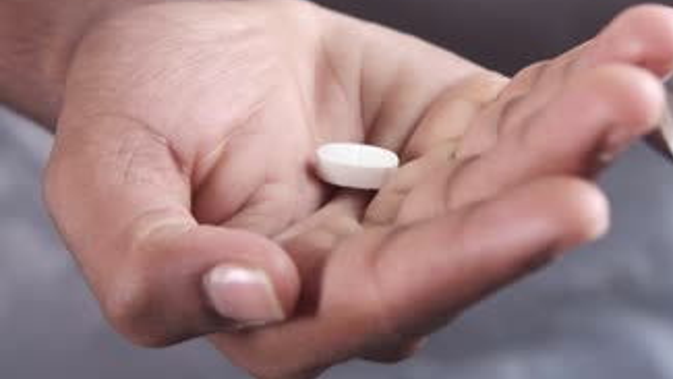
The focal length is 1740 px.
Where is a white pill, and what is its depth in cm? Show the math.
Location: (355, 164)
Edge pixels: (317, 162), (396, 166)
Span in pixels = √((396 - 317)² + (166 - 162)²) = 79 px
Physical span ≈ 1.7 cm
Depth = focal length · physical span / span in pixels = 1740 · 1.7 / 79 = 37.4 cm
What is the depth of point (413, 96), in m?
0.413
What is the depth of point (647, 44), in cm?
32.2
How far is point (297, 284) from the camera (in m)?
0.332
